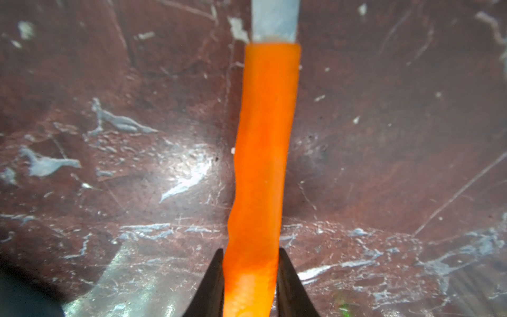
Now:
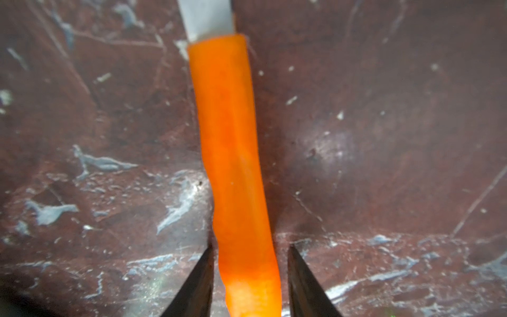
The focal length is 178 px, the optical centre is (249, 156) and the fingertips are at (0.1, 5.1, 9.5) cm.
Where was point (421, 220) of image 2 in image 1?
[394, 220]
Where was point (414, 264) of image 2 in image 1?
[378, 255]
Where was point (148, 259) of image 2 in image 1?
[144, 225]
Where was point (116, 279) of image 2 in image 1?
[104, 242]
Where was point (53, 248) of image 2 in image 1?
[40, 203]
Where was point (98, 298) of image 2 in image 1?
[78, 260]
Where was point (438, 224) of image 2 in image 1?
[405, 225]
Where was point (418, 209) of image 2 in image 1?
[394, 210]
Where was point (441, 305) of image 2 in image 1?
[390, 291]
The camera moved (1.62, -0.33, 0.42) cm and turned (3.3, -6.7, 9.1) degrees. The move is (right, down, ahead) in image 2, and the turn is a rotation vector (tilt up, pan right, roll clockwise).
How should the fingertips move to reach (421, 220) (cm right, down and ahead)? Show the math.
Match in image 1: (394, 220)
Lens distortion: small
Without the rotation = (394, 220) rotated by (-3.3, 6.7, -9.1) degrees = (447, 211)
Shift in x = 447 - 421 = 26 px
Pixels from centre = 447 - 249 = 198 px
Depth = (focal length * move right - pixels from centre * move ahead) / shift = (178 * 1.62 - 198 * 0.42) / 26 = (288.36 - 83.16) / 26 = 205.2 / 26 = 7.9 cm
Right of the camera = (x - centre x) * depth / focal length = (421 - 249) * 7.9 / 178 = 7.6 cm
Down from the camera = (y - centre y) * depth / focal length = (220 - 156) * 7.9 / 178 = 2.8 cm
From the fingertips = (right, down, depth) - fingertips = (7.6, 2.8, 7.9) - (0.1, 5.1, 9.5) = (7.5, -2.3, -1.6) cm
Between the fingers? no
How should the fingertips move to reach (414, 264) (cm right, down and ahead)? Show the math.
Match in image 1: (378, 255)
Lens distortion: small
Without the rotation = (378, 255) rotated by (-3.3, 6.7, -9.1) degrees = (436, 254)
Shift in x = 436 - 414 = 22 px
Pixels from centre = 436 - 249 = 187 px
Depth = (focal length * move right - pixels from centre * move ahead) / shift = (178 * 1.62 - 187 * 0.42) / 22 = (288.36 - 78.54) / 22 = 209.82 / 22 = 9.5 cm
Right of the camera ≈ 8.9 cm
Down from the camera ≈ 5.4 cm
From the fingertips = (right, down, depth) - fingertips = (8.9, 5.4, 9.5) - (0.1, 5.1, 9.5) = (8.8, 0.3, 0.0) cm
Between the fingers? no
